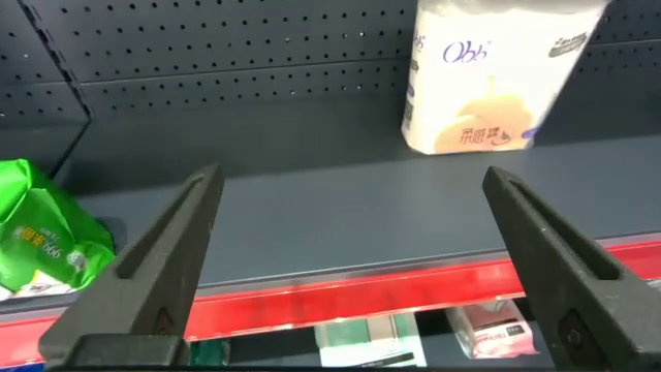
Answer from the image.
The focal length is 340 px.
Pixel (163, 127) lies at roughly 48.7 cm from the camera.
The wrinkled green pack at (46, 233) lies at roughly 25.8 cm from the camera.
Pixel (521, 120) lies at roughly 37.9 cm from the camera.
